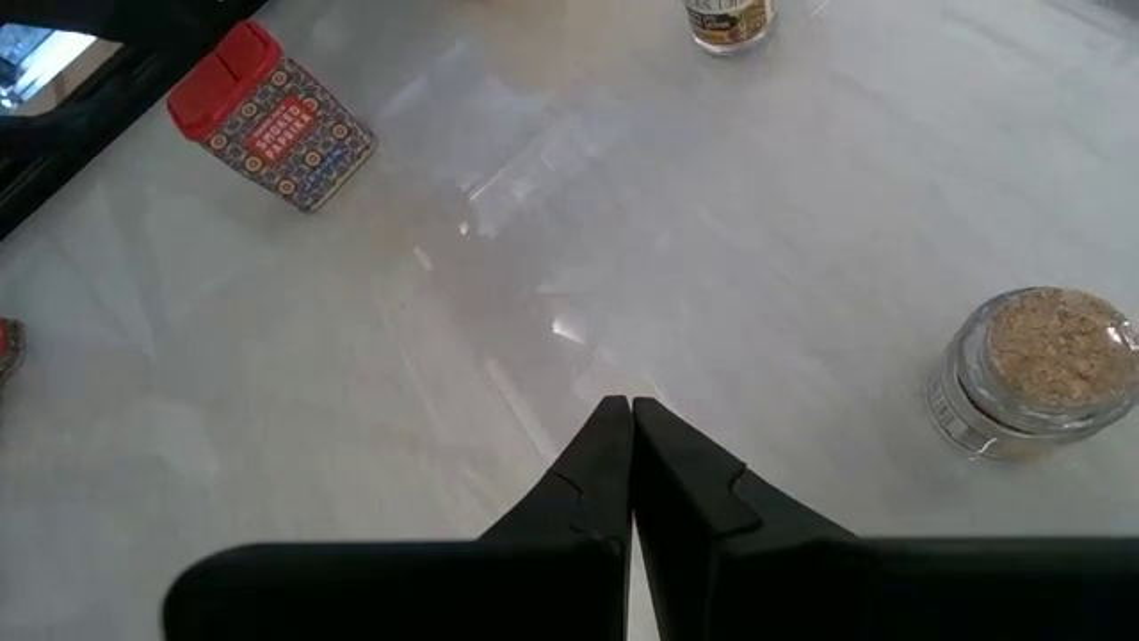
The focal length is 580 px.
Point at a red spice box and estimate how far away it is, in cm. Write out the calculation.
Pixel: (255, 109)
Endpoints: (230, 165), (312, 79)
Apparent span = sqrt((312 - 230)^2 + (165 - 79)^2) = 119 px
Real span: about 6.3 cm
Distance from the camera = focal length * real span / apparent span = 580 * 6.3 / 119 = 30.7 cm
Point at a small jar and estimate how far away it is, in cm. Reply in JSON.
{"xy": [1034, 380], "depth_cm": 13.9}
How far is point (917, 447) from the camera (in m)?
0.195
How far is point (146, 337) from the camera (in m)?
0.376
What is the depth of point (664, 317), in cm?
24.6
